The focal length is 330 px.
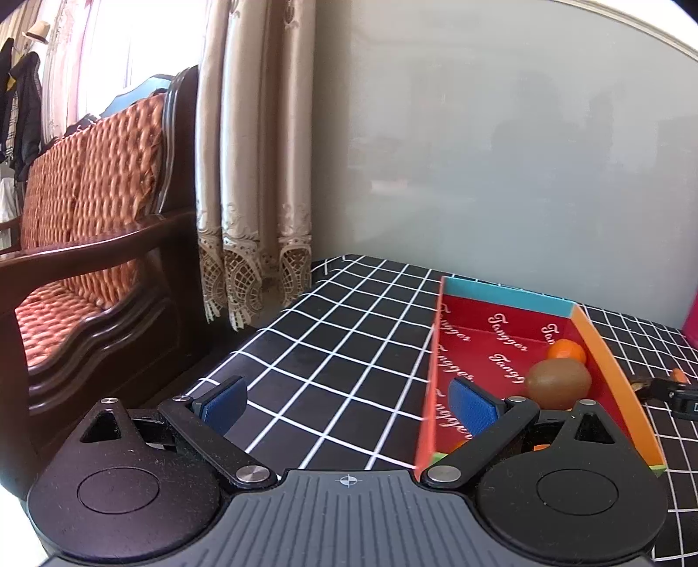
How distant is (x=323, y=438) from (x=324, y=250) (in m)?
0.47

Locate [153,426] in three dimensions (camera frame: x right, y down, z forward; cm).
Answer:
(-5.8, 3.7, 7.9)

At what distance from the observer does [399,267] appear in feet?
1.73

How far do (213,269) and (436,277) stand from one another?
38.2cm

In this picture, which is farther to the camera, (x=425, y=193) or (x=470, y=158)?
(x=425, y=193)

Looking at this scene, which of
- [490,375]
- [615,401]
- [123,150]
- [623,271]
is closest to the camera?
[615,401]

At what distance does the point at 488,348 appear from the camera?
0.32m

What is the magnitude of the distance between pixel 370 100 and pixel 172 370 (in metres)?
0.65

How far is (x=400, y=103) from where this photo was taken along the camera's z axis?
18.81 inches

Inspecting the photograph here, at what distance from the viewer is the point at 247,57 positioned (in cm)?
39.6

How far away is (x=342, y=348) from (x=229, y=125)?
15.37 inches

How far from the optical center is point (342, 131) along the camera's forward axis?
0.54 m

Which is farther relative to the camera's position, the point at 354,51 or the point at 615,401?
the point at 354,51

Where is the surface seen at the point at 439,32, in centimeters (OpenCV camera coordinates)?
(15.4, -45.5, 39.6)

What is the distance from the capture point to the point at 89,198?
651 mm

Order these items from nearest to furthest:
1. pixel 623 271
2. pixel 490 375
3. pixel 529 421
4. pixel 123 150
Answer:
pixel 529 421
pixel 490 375
pixel 623 271
pixel 123 150

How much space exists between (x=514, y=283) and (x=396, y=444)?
1.371 feet

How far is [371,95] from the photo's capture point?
0.49 meters

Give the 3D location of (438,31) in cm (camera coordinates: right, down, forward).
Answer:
(15.2, -45.6, 39.6)

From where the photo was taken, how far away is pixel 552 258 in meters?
0.47

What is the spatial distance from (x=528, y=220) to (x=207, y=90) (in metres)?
0.57

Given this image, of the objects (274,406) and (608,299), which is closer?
(274,406)

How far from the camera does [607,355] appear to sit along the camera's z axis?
22.1 centimetres
